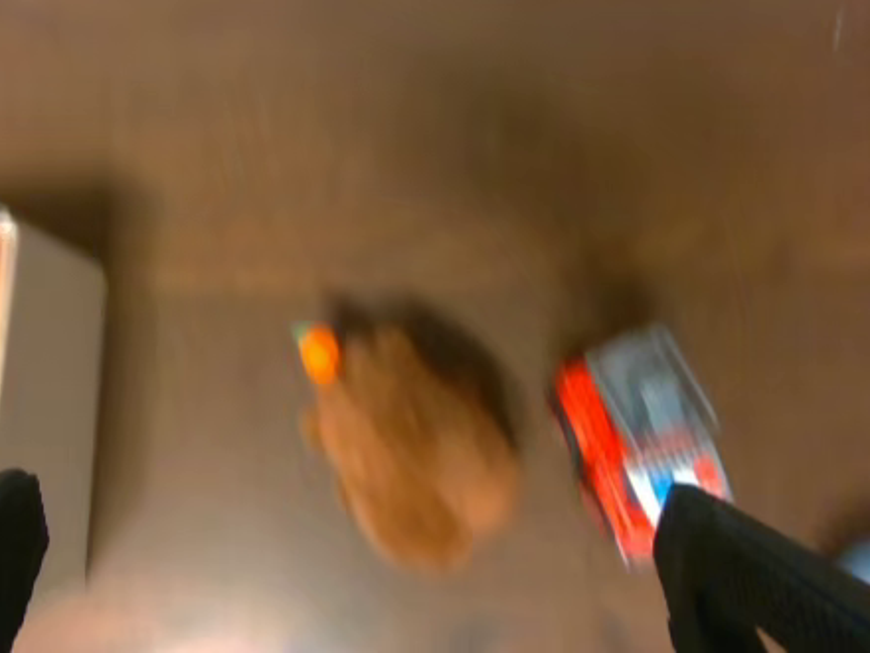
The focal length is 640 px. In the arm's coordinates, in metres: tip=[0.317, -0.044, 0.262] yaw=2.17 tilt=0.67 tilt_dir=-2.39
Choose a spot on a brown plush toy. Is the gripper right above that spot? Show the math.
Brown plush toy: at (400, 426)
Where the gripper would land: (392, 473)
Gap right in the image ≈ 0.004 m
Gap up in the image ≈ 0.022 m
Image right, in the arm's axes = (cos(yaw), sin(yaw)) = (cos(2.17), sin(2.17)) = (-0.564, 0.826)
Image up, in the arm's axes = (-sin(yaw), cos(yaw)) = (-0.826, -0.564)
Move = gap right × image right + gap up × image up = 0.004 × (-0.564, 0.826) + 0.022 × (-0.826, -0.564) = (-0.020, -0.009) m
Goal = tip + move = (0.317, -0.044) + (-0.020, -0.009) = (0.297, -0.053) m
Length of the move = √((-0.020)² + (-0.009)²) = 0.022 m
Lined up (within 0.02 m)? 0.022 ≥ 0.02, so no
